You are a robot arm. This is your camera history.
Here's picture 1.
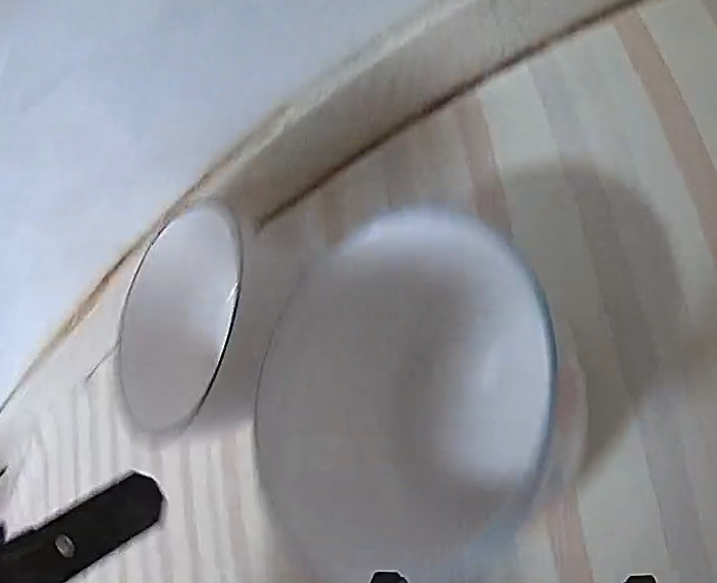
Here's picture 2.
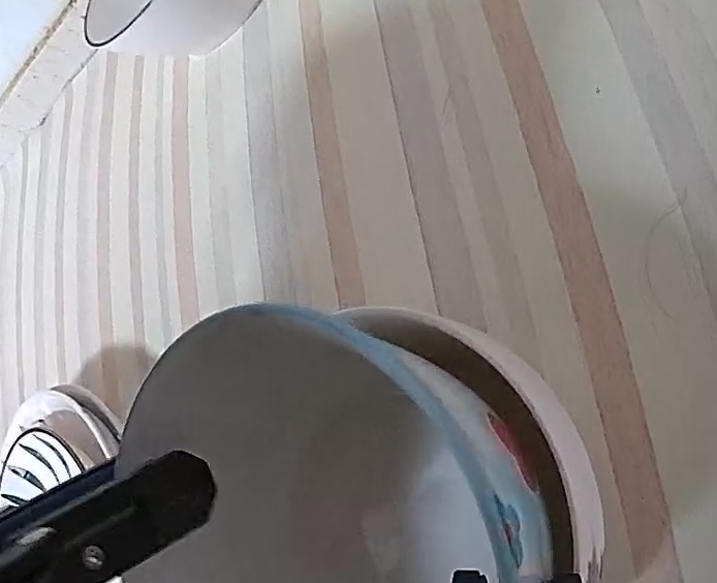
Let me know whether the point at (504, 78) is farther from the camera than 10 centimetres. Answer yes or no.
Yes.
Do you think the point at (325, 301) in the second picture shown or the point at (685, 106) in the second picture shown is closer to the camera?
the point at (685, 106) in the second picture shown
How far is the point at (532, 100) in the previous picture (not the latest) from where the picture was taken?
About 24.9 centimetres from the camera.
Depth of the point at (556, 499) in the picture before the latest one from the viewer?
The point at (556, 499) in the picture before the latest one sits about 19.3 centimetres away.
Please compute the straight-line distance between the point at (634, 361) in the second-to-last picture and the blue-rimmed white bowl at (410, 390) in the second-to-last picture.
Around 8.7 centimetres, point to point.
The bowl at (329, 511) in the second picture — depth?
It's roughly 16.6 centimetres from the lens.
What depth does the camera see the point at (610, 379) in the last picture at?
16.8 centimetres from the camera.
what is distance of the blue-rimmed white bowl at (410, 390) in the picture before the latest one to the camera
I'd estimate 24.1 centimetres.
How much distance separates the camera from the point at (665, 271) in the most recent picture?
The depth is 16.3 centimetres.
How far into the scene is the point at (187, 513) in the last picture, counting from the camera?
Approximately 13.5 centimetres.
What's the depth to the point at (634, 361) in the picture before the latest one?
I'd say 18.9 centimetres.
